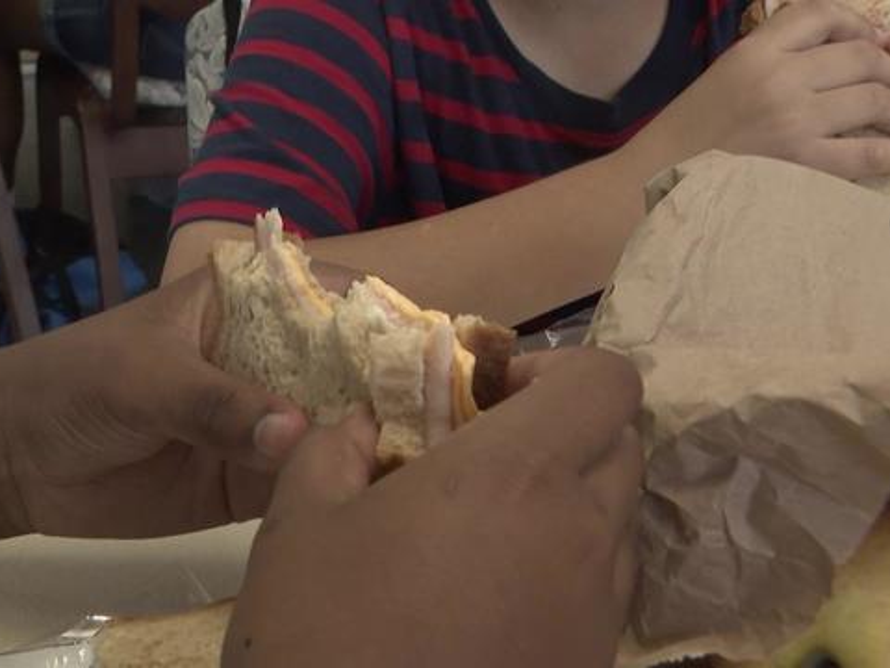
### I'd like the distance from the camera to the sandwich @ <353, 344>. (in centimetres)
About 69.0 cm from the camera.

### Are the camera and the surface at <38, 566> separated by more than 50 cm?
yes

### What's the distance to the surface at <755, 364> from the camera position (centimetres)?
Close to 66.8 cm.

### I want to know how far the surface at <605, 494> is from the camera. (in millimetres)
Maybe 623 mm.

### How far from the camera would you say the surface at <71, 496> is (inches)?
34.8 in or so.

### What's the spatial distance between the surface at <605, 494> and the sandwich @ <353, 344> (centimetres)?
Estimated: 11.2 cm.

